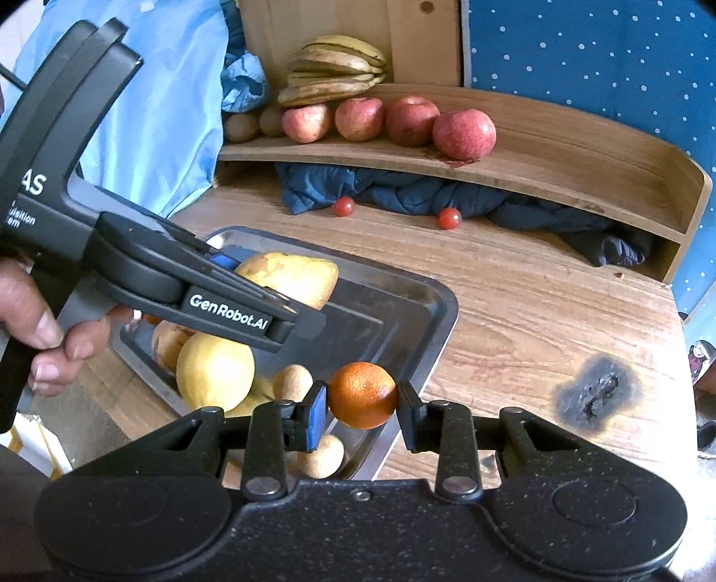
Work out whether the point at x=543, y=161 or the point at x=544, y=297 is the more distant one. The point at x=543, y=161 is the farther one.
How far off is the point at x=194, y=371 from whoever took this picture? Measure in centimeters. 19.9 centimetres from the camera.
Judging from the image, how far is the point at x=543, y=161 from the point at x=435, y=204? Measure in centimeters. Best guess: 14.4 centimetres.
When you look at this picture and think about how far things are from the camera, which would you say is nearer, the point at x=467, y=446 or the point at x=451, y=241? The point at x=467, y=446, by the look of it.
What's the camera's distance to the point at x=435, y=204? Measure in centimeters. It's about 36.5 centimetres away.
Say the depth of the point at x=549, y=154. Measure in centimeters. Depth: 33.6 centimetres.
